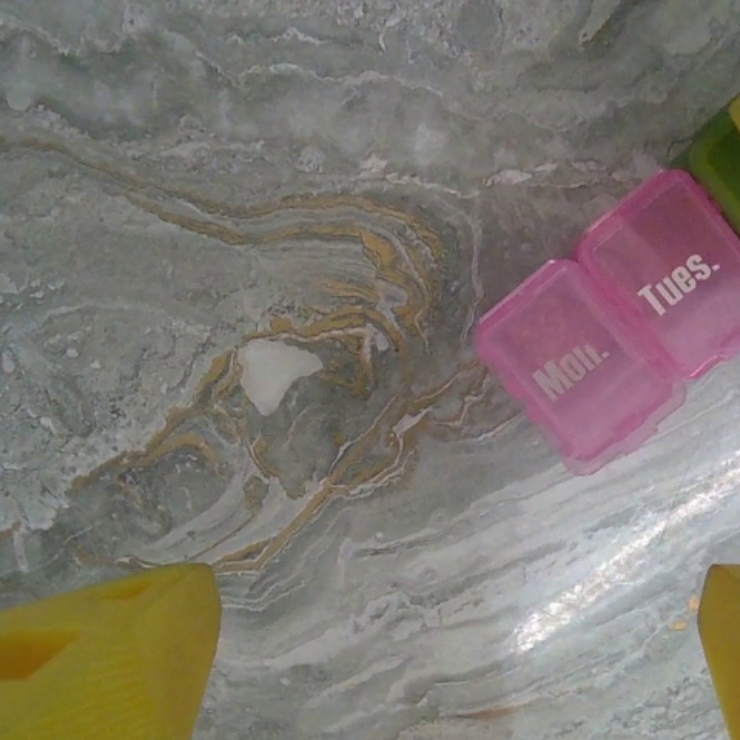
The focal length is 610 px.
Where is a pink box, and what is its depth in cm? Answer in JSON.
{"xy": [663, 255], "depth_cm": 12.5}
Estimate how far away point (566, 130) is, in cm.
14.3
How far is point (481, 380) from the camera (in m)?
0.154
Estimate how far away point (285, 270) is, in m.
0.152
